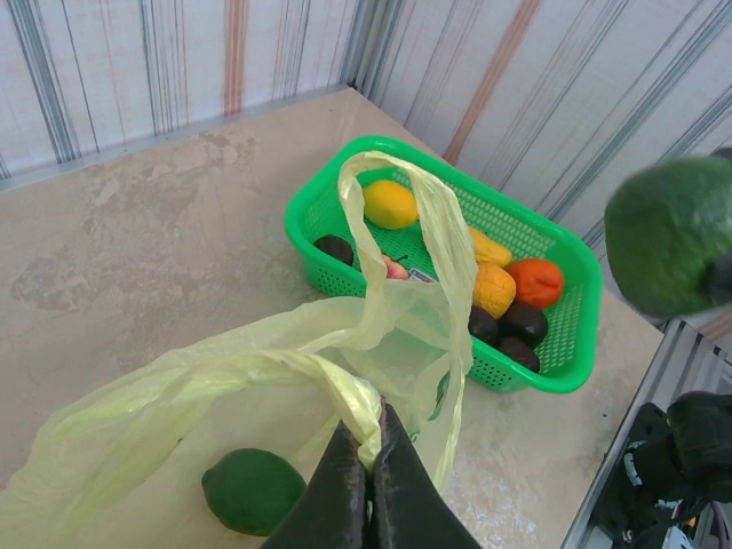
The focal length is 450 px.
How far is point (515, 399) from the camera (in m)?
0.539
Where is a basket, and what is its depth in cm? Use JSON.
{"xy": [313, 216], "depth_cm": 54.9}
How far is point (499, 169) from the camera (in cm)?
81.9
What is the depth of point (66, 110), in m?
0.558
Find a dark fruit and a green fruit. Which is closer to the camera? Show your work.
Dark fruit: pixel (524, 320), depth: about 54.8 cm
Green fruit: pixel (253, 486), depth: about 35.4 cm
Depths: 35.4 < 54.8
Closer to the camera: green fruit
